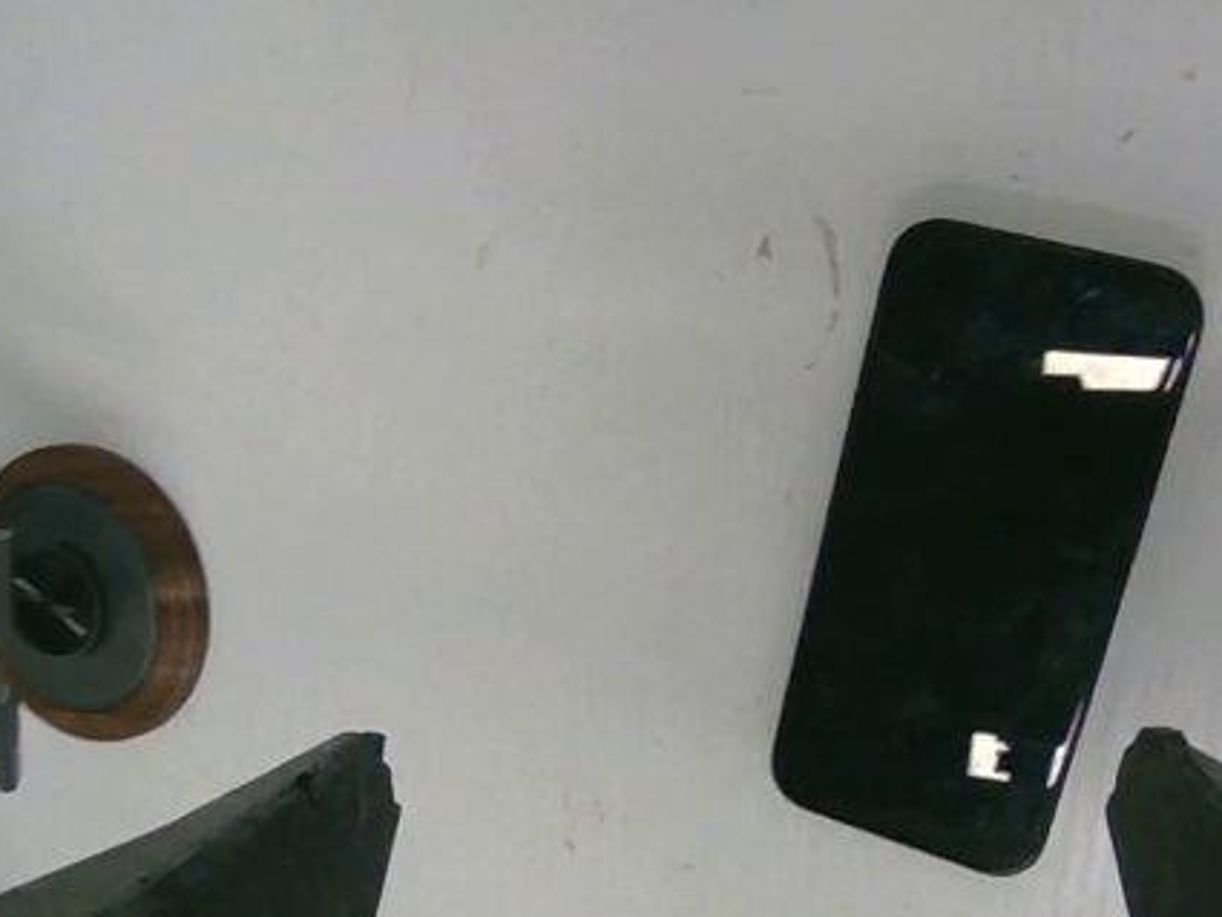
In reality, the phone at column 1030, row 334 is 72 mm wide.
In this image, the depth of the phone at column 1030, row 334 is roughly 280 mm.
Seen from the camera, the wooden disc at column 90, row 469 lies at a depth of 375 mm.
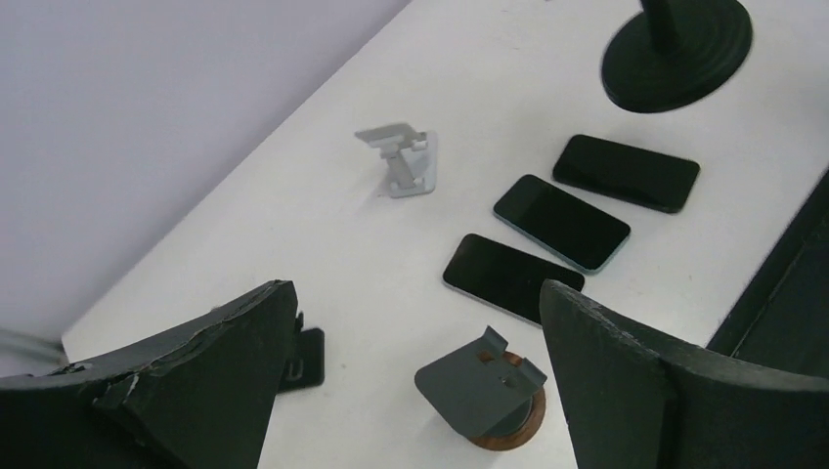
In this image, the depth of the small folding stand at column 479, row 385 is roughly 344 mm.
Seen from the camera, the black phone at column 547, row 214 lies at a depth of 493 mm.
